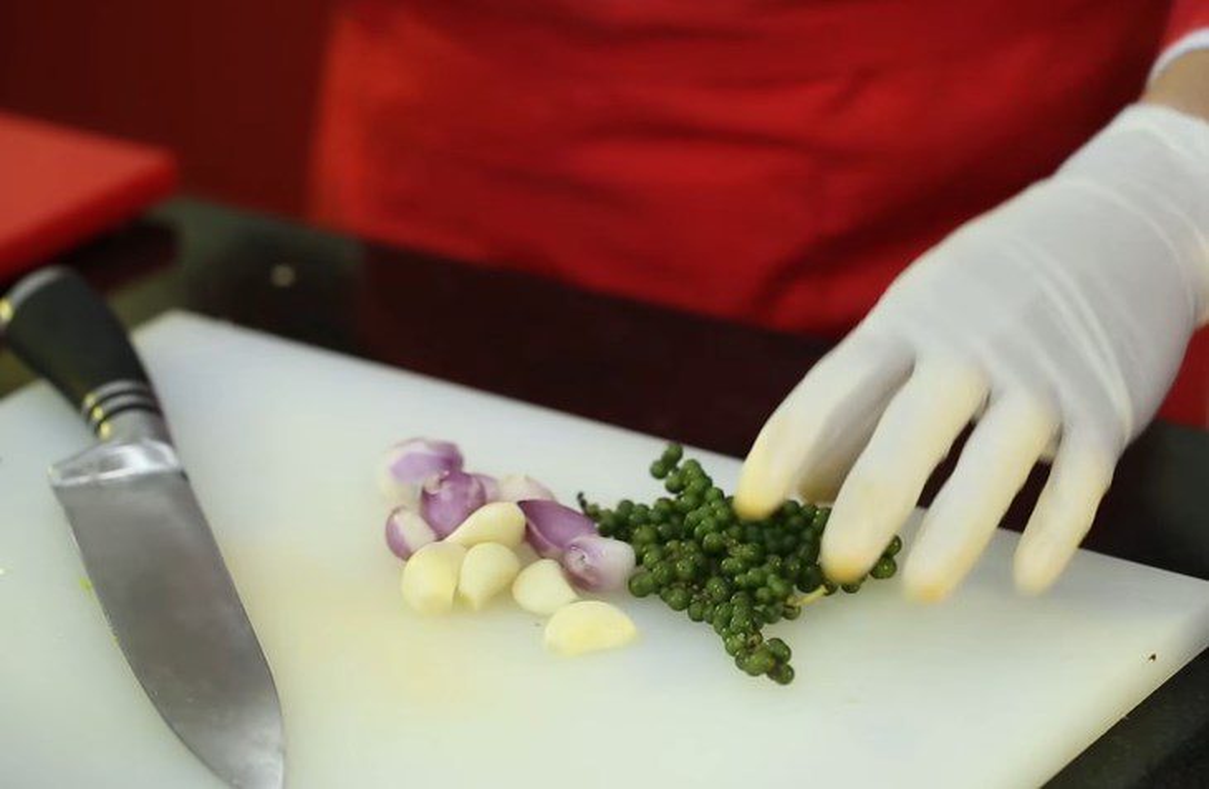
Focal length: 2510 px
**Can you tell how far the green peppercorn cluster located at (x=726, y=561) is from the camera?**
The picture puts the green peppercorn cluster located at (x=726, y=561) at a depth of 75.0 centimetres.

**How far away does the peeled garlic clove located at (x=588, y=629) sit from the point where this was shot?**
The depth of the peeled garlic clove located at (x=588, y=629) is 75.8 centimetres.

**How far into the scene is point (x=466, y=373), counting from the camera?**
The distance from the camera to point (x=466, y=373) is 92.6 centimetres.

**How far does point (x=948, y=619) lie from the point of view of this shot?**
The depth of point (x=948, y=619) is 77.3 centimetres.

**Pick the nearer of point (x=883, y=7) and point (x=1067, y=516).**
In the comparison between point (x=883, y=7) and point (x=1067, y=516), the closer to the camera is point (x=1067, y=516).

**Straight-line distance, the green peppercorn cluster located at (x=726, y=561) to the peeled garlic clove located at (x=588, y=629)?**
Between the green peppercorn cluster located at (x=726, y=561) and the peeled garlic clove located at (x=588, y=629), the distance is 4.7 centimetres.

